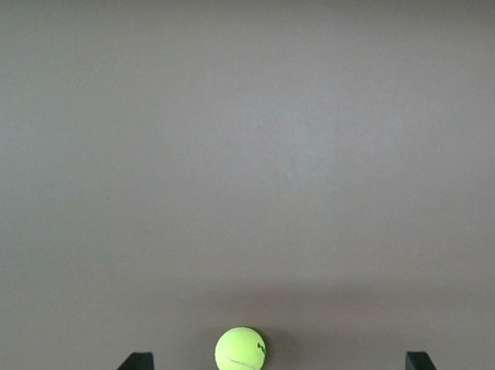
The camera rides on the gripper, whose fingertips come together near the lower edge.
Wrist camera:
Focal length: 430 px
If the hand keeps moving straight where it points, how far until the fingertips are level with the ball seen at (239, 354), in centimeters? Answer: 34.6 cm
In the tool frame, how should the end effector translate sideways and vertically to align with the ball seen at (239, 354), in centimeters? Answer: left 7.5 cm; down 15.9 cm
